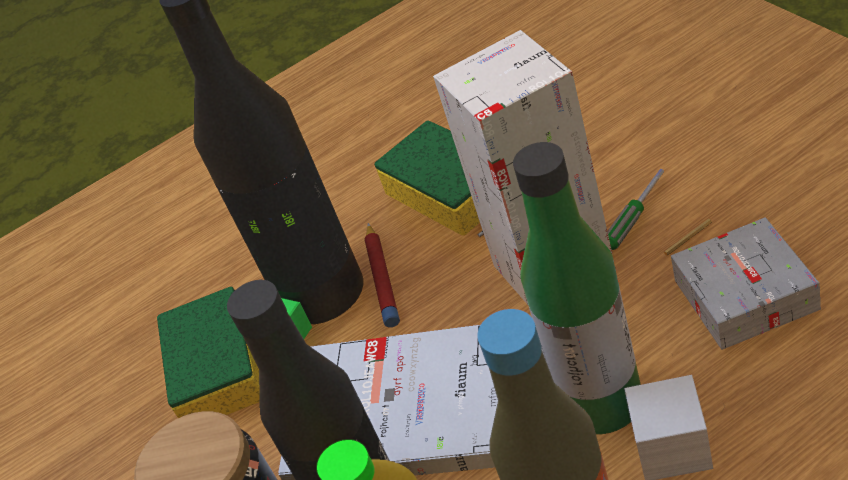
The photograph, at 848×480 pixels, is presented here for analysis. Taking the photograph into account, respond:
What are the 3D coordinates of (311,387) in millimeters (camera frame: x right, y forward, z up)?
(-67, 687, -87)

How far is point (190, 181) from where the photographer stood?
1.154m

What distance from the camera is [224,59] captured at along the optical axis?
816 mm

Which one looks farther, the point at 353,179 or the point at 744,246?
the point at 353,179

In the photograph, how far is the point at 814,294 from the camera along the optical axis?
2.701 ft

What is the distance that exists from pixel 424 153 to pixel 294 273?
0.178 m

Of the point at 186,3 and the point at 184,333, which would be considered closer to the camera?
the point at 186,3

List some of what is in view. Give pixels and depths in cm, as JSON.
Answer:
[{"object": "box", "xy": [505, 120], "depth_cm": 78.3}, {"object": "screwdriver", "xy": [629, 215], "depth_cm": 93.7}]

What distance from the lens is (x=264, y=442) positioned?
886mm

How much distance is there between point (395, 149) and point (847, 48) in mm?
412

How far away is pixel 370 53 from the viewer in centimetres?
123.3

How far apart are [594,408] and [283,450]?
217 millimetres

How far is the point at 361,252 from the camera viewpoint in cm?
101.1

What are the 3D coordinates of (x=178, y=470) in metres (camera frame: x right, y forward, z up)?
(-0.153, 0.726, -0.144)

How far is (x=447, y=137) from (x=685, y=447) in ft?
1.279

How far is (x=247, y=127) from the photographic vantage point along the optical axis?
833 mm

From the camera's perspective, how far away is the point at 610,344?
75.3 centimetres

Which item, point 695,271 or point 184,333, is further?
point 184,333
